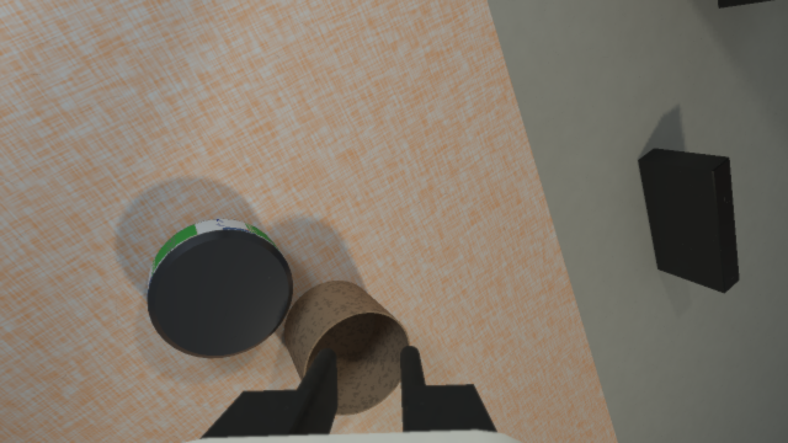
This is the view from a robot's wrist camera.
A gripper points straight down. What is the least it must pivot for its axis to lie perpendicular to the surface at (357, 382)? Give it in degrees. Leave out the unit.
89

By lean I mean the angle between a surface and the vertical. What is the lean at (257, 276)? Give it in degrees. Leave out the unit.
90

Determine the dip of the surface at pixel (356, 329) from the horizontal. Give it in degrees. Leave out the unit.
0

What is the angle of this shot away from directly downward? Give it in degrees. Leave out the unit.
30

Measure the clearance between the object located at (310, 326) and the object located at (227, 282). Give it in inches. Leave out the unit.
0.5

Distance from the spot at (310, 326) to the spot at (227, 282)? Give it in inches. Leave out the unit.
2.4

